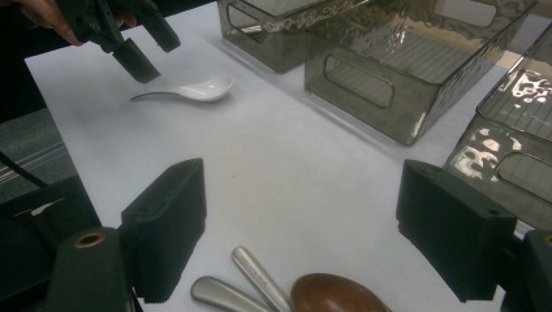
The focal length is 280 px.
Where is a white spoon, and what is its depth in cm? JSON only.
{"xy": [210, 90], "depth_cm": 35.5}
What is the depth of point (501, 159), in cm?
21.4
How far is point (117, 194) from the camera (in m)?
0.265
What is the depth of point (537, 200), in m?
0.213
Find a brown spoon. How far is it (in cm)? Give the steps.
Position in the image: (324, 293)
Endpoints: (292, 292), (371, 292)
Size in the image = 371 − 292 = 79 px
Real size ≈ 5.4 cm
Distance from the camera = focal length × real size ÷ size in the image = 280 × 5.4 ÷ 79 = 19.1 cm
